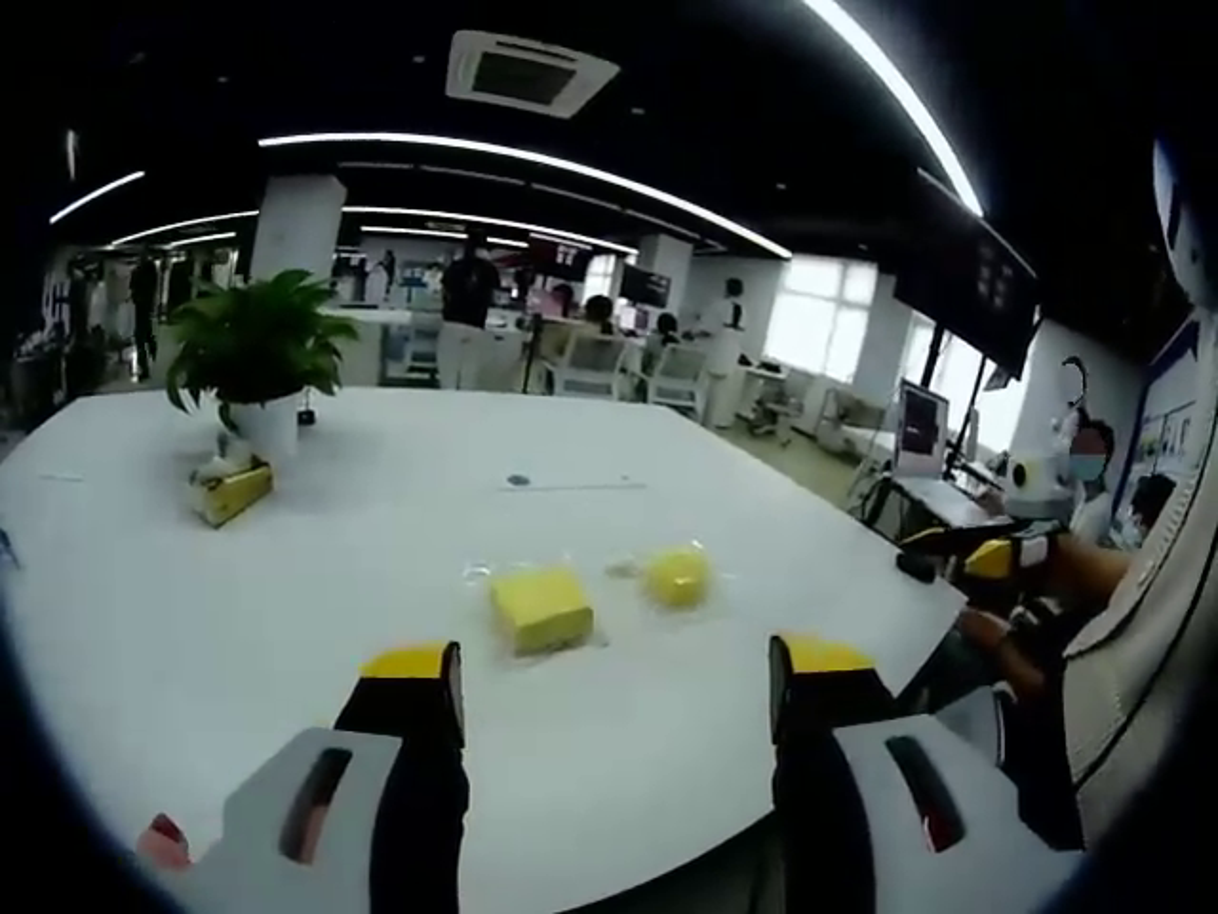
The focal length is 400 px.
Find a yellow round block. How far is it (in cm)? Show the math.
Location: (676, 576)
Edges: (672, 549), (680, 608)
Span in the image = √((680 − 672)² + (608 − 549)²) = 60 px
True span ≈ 7.4 cm
Distance from the camera = focal length × true span ÷ span in the image = 400 × 7.4 ÷ 60 = 49.3 cm
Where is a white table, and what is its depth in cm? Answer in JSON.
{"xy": [286, 572], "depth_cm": 32.8}
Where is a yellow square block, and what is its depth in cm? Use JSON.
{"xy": [541, 608], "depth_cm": 35.8}
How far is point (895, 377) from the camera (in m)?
4.011
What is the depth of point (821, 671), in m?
0.070
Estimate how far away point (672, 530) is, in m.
0.633
